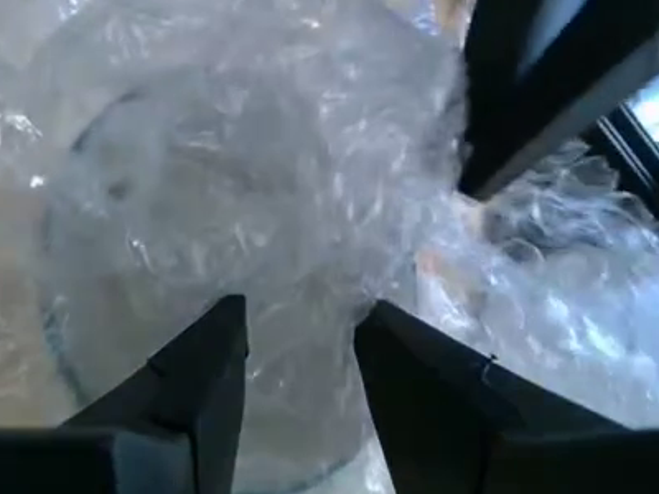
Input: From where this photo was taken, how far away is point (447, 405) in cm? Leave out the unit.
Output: 7.0
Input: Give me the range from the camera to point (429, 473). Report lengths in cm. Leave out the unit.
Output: 7.6
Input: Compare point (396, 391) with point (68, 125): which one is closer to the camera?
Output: point (396, 391)
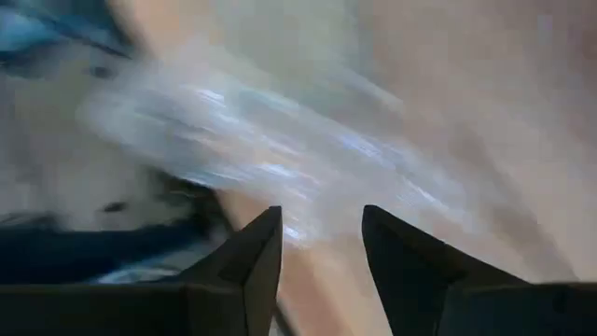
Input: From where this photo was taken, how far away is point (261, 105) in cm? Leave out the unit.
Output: 29.0
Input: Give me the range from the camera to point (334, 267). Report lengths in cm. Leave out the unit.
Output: 27.4
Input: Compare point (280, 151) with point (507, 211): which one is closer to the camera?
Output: point (507, 211)
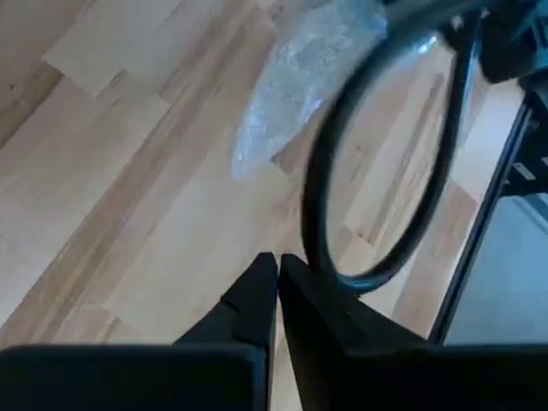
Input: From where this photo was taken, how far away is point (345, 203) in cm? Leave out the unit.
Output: 33.9
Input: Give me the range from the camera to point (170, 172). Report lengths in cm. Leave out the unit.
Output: 27.4
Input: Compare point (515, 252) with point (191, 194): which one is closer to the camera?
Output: point (191, 194)
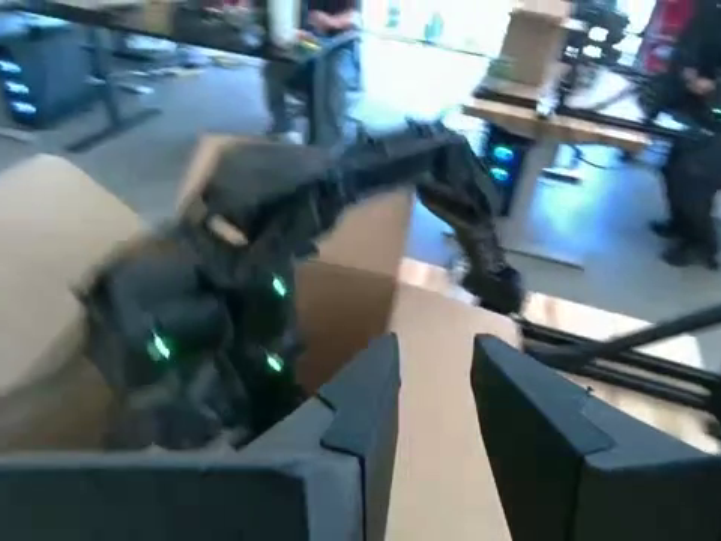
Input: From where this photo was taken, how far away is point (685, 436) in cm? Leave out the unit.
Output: 66.2
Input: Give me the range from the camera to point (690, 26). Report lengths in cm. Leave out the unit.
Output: 182.3
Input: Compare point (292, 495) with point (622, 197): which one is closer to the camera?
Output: point (292, 495)
